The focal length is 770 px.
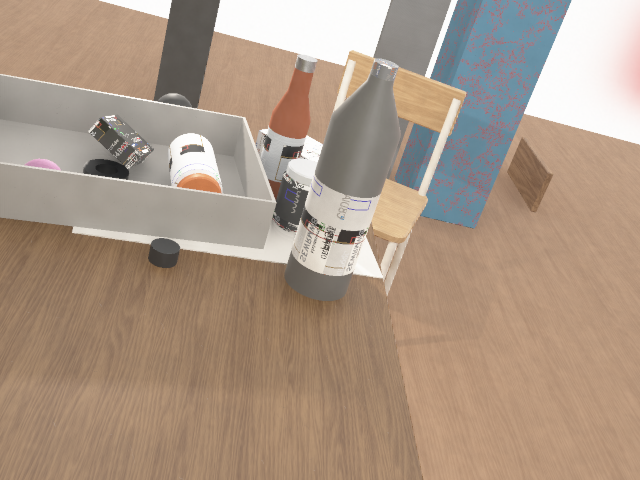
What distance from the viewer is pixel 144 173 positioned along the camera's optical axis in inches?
46.01

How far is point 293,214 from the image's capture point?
1119 millimetres

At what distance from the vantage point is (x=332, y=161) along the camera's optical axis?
3.017 feet

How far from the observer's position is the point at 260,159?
1152 millimetres

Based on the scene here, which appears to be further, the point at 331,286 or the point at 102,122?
the point at 102,122

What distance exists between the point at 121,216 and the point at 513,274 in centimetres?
267.8

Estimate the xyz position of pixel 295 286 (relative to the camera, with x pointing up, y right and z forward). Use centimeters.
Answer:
(-6.1, -3.2, 100.2)

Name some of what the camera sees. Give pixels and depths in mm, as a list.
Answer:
- jar (193, 164): 1082 mm
- bottle (346, 188): 923 mm

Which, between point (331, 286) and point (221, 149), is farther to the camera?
point (221, 149)

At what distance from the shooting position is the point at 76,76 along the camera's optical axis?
4036mm

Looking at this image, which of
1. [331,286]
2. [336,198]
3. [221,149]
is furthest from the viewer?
[221,149]

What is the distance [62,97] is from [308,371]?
63.1cm

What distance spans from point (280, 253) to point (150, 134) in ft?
1.14

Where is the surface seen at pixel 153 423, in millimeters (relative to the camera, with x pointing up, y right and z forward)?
(-176, -159, 733)

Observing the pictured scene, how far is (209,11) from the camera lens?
3.37m

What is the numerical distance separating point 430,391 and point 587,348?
877mm

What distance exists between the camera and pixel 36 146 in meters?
1.15

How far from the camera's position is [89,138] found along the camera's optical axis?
1.22 metres
